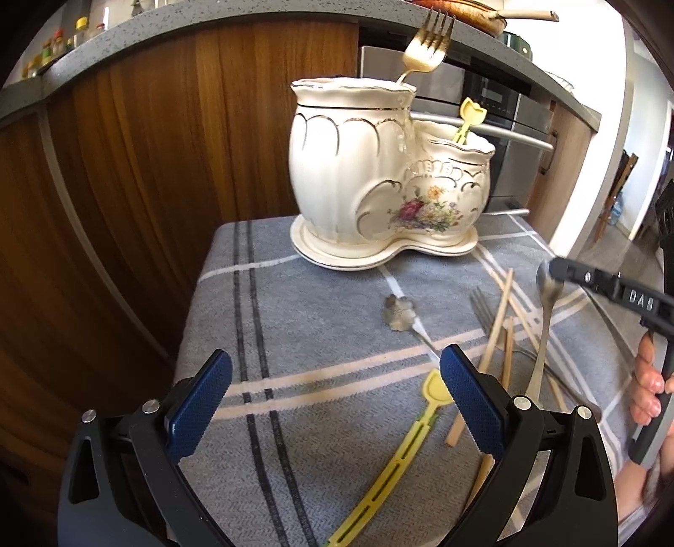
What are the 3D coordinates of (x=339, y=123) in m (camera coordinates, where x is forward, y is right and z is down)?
(0.132, 0.001, -0.090)

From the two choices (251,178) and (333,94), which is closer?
(333,94)

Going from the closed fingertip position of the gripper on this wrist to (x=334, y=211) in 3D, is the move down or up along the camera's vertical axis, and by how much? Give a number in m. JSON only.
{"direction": "up", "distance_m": 0.080}

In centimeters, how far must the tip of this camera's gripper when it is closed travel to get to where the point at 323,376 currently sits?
4.1

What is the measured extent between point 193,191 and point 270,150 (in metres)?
0.128

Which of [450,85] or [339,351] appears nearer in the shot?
[339,351]

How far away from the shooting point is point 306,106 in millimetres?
135

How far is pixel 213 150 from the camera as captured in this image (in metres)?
0.293

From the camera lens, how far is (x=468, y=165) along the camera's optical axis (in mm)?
164

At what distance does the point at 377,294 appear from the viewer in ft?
0.689

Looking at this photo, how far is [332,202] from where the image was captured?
0.166m

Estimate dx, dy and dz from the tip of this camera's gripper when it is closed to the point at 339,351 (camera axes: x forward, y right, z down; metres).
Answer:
(0.041, 0.002, 0.015)

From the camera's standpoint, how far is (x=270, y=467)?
0.113 metres

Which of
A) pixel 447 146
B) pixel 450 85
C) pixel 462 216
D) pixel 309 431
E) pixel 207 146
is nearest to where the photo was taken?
pixel 309 431

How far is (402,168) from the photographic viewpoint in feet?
0.507

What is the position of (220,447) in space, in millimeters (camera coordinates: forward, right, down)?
(117, -69, 100)

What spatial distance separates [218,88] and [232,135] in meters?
0.073

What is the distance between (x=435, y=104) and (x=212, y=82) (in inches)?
13.67

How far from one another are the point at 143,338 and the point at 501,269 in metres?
0.640

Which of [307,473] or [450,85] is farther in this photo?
[450,85]

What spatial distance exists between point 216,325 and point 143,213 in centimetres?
27.0

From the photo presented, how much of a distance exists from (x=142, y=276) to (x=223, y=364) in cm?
41.0

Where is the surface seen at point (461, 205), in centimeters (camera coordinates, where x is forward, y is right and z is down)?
(18.1, 9.7, -5.7)

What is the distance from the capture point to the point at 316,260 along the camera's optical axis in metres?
0.204

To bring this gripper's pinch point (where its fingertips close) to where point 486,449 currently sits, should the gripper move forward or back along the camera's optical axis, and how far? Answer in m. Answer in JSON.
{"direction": "back", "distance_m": 0.070}

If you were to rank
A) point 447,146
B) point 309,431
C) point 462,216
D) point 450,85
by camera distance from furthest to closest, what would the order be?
point 450,85, point 462,216, point 447,146, point 309,431

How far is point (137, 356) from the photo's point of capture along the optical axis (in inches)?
15.48
